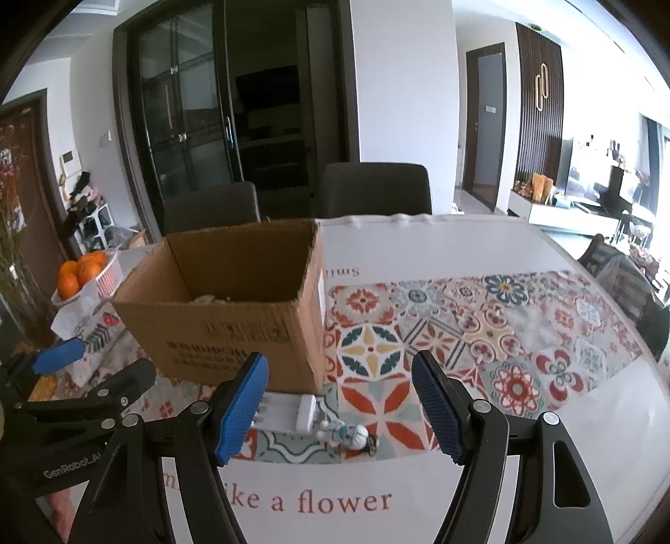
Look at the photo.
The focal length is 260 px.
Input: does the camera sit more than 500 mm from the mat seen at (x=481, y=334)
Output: no
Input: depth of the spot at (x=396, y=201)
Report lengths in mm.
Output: 806 mm
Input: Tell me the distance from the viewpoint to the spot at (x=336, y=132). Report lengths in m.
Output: 1.401 m
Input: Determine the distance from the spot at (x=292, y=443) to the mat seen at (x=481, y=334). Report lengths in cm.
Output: 29.4 cm
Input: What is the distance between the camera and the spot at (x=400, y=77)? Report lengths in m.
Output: 1.016 m
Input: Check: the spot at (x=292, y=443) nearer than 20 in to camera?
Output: yes
